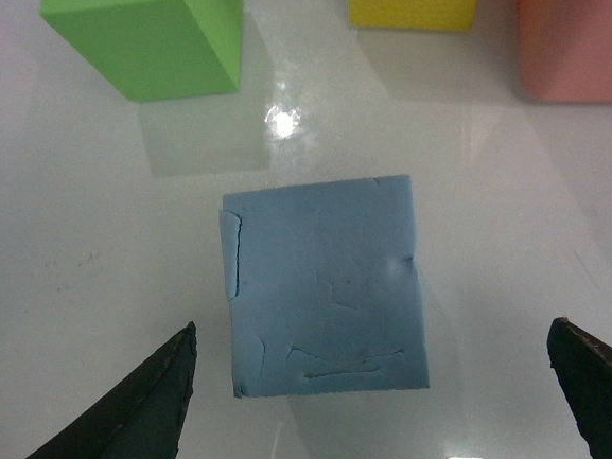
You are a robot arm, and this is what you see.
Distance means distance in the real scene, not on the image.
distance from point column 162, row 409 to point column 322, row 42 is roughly 0.196 m
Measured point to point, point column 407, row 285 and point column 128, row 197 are 0.160 m apart.
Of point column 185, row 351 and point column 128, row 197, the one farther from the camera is point column 128, row 197.
